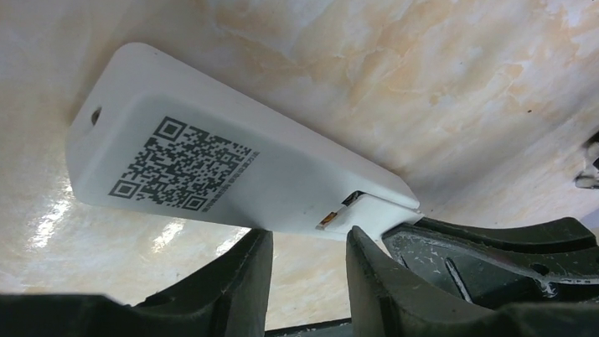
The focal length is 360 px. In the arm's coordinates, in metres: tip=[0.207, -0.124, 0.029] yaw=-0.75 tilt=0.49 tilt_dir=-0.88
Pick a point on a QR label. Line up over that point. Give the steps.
QR label: pixel (190, 163)
Going straight down, the gripper lands at: (306, 234)
Gap right in the image ~ -0.033 m
Gap up in the image ~ 0.065 m
Image right, in the arm's axes = (cos(yaw), sin(yaw)) = (cos(-0.75), sin(-0.75)) = (0.732, -0.682)
Image up, in the arm's axes = (-sin(yaw), cos(yaw)) = (0.682, 0.732)
Move = gap right * image right + gap up * image up = -0.033 * (0.732, -0.682) + 0.065 * (0.682, 0.732) = (0.020, 0.070) m
Goal = tip + move = (0.207, -0.124) + (0.020, 0.070) = (0.227, -0.054) m
Length of the move = sqrt(0.020**2 + 0.070**2) = 0.073 m
Lined up before the move (within 0.02 m)? 0.073 >= 0.02, so no
